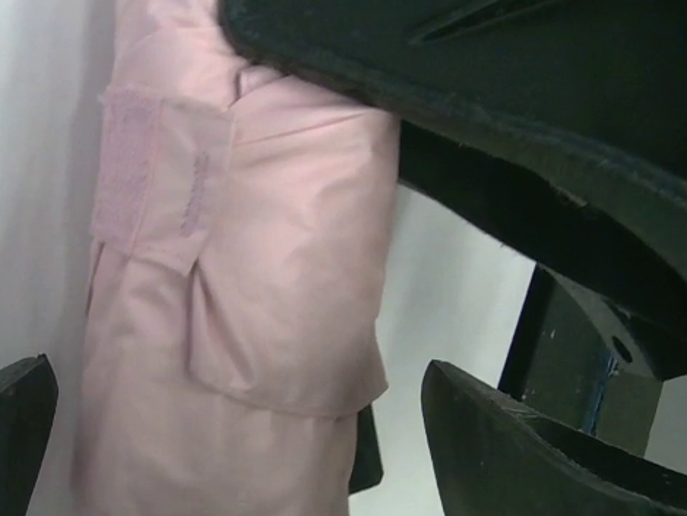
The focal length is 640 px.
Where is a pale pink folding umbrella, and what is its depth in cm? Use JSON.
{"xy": [247, 168], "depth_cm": 11.5}
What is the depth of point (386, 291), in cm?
22.2
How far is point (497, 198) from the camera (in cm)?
14.5
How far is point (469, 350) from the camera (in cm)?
25.4
